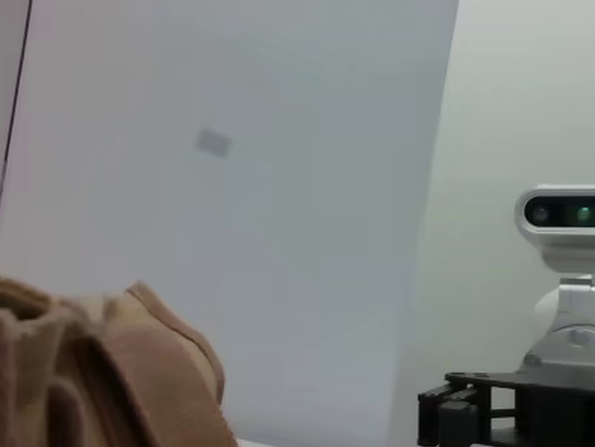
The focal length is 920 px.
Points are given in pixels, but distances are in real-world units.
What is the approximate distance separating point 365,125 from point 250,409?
30.1 cm

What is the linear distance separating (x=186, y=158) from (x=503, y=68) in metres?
1.15

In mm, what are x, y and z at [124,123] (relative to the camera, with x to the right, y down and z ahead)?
(-168, -98, 900)

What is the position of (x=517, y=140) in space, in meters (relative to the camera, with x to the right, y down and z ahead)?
(0.452, -0.172, 1.890)

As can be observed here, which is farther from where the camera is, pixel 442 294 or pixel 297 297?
pixel 442 294

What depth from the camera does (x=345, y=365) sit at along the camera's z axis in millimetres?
902

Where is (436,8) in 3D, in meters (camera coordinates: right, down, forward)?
(0.132, -0.204, 0.865)

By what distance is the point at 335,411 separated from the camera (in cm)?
90.6

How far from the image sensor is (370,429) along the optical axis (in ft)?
2.97

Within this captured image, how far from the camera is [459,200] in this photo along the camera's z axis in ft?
6.26

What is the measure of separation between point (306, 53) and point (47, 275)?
335 millimetres

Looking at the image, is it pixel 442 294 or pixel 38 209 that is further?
pixel 442 294

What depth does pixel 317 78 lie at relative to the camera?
88.1 cm

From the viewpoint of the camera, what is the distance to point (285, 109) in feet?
2.91

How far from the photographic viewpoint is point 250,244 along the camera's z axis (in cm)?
90.2

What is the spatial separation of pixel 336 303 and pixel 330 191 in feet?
0.36

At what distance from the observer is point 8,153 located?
913 millimetres

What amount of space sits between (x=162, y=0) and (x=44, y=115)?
6.35 inches

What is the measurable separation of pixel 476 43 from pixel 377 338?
1138 mm

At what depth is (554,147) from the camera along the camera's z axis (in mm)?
1884

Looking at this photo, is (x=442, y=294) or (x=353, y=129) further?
(x=442, y=294)
